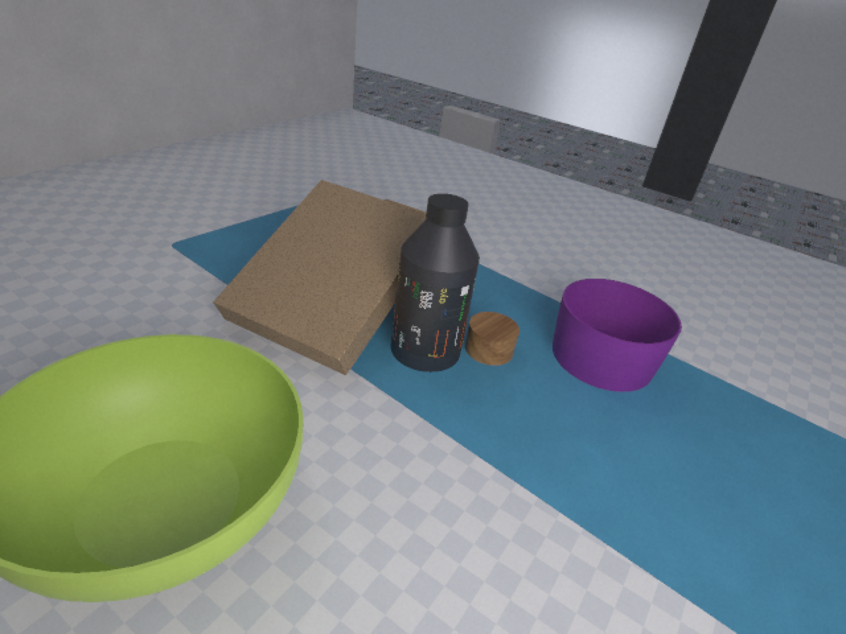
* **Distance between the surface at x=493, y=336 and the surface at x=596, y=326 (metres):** 0.130
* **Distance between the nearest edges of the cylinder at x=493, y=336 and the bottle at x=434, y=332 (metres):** 0.005
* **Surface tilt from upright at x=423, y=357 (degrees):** 1
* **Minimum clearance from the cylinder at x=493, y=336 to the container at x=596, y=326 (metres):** 0.035
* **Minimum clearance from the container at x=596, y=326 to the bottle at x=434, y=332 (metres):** 0.081
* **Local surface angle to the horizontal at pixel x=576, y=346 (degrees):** 85
